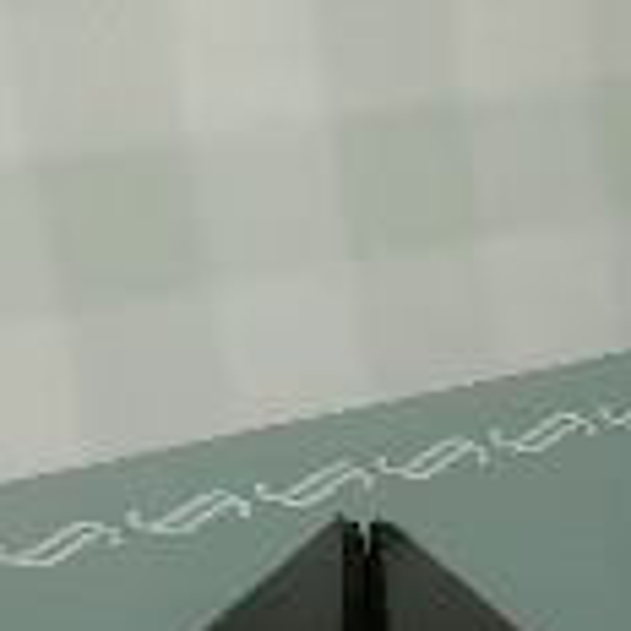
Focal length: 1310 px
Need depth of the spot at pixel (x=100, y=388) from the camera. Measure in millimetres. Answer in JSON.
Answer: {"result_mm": 337}
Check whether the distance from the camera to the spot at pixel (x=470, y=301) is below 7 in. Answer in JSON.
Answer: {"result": false}
